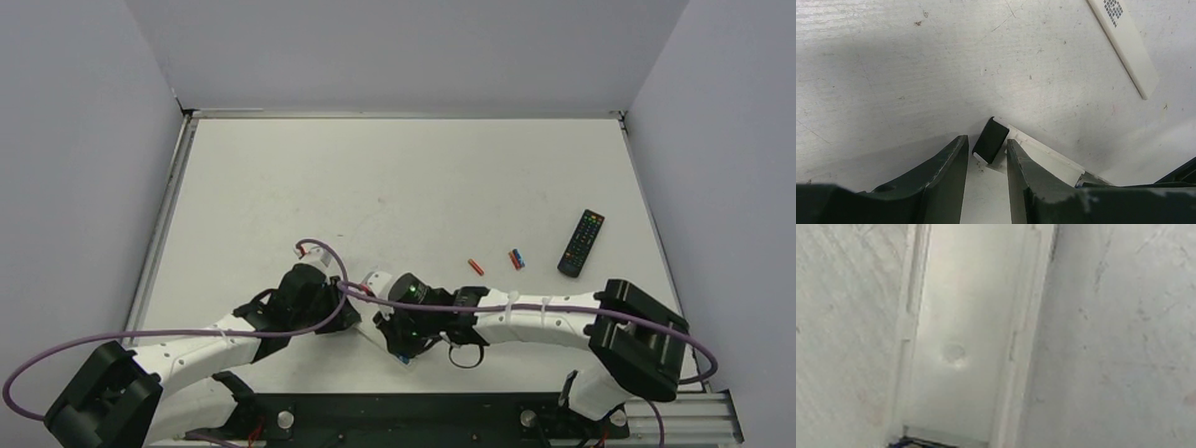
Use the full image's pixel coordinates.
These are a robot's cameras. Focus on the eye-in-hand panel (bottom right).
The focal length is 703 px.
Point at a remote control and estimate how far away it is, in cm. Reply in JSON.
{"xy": [974, 263], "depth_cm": 15.2}
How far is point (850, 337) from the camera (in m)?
0.17
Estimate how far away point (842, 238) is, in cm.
16.6
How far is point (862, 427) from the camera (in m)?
0.18
